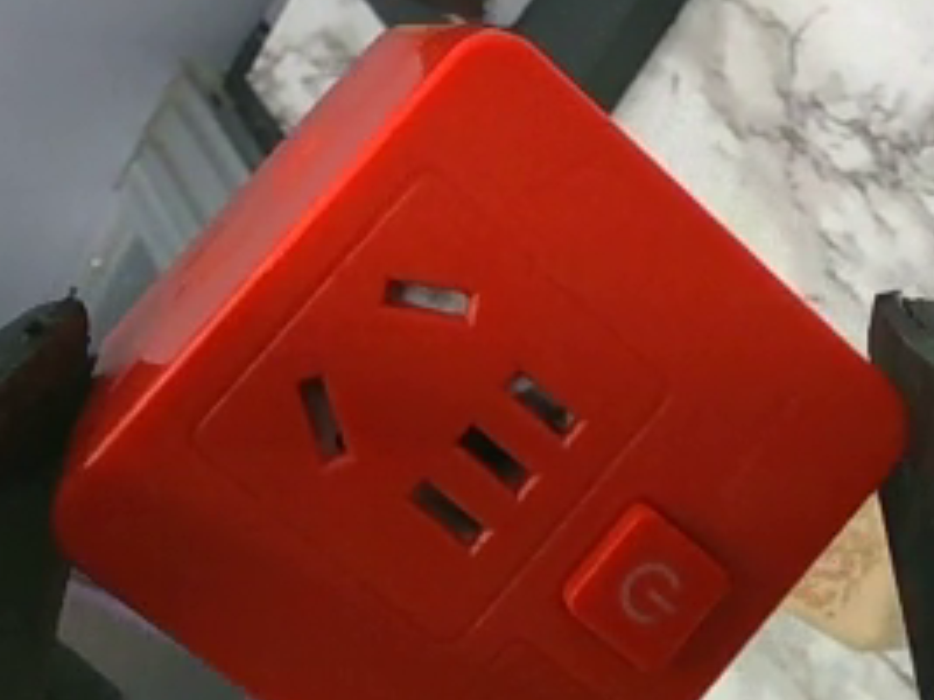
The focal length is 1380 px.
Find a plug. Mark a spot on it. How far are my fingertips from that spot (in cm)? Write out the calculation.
Where the fingertips would meet: pixel (509, 329), depth ≈ 14.9 cm
Plug: pixel (470, 446), depth ≈ 12.1 cm
Forward = object depth − fingertip depth = 12.1 − 14.9 = -2.8 cm
Right of the fingertips ≈ -0.2 cm
Down from the fingertips ≈ 0.7 cm
Distance = √(forward² + right² + down²) = √((-2.8)² + (-0.2)² + 0.7²) = 2.9 cm
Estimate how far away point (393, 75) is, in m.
0.128
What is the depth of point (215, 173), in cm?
76.4
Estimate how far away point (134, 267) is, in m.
0.805
